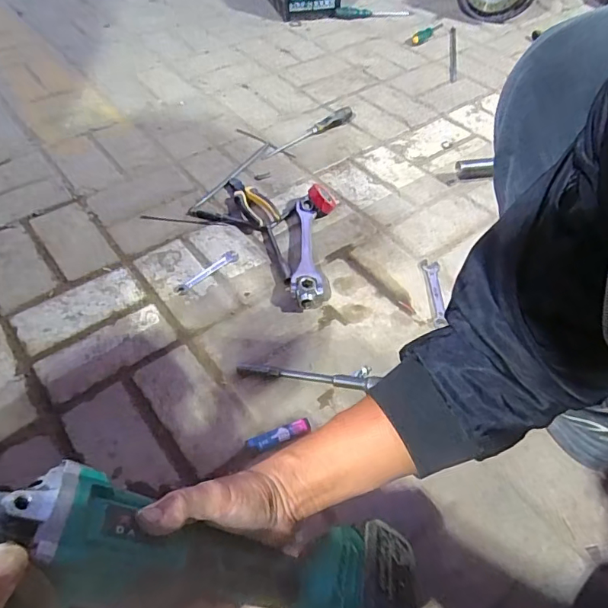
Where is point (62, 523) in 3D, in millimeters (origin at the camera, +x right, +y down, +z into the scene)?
(-131, 119, 259)

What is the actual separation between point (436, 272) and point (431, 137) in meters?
0.394

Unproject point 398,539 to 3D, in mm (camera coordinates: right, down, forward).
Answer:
(81, 203, 413)

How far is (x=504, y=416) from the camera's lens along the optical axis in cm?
35.0

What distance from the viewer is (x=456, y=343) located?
0.370 metres

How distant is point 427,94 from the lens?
1123 mm

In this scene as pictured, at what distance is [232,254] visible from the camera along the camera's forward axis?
0.784m

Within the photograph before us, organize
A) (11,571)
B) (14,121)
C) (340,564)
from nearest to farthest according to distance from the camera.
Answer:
(11,571) → (340,564) → (14,121)

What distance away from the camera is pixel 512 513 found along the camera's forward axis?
546 millimetres

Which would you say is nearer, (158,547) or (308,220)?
(158,547)

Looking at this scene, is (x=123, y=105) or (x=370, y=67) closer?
(x=123, y=105)

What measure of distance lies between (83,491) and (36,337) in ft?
1.533

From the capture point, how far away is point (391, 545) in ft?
1.321

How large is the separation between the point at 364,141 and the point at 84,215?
56.3 cm

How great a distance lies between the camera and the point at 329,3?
1.355 meters

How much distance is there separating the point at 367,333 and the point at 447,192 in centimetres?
36.6

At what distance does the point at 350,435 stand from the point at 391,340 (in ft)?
1.107

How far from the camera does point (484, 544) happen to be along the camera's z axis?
0.523m

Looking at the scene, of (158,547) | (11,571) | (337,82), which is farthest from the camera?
(337,82)

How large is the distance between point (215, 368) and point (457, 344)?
373mm

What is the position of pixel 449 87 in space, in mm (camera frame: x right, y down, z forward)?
(348, -519, 1146)

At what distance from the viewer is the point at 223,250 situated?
2.592 feet

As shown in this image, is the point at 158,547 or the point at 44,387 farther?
the point at 44,387
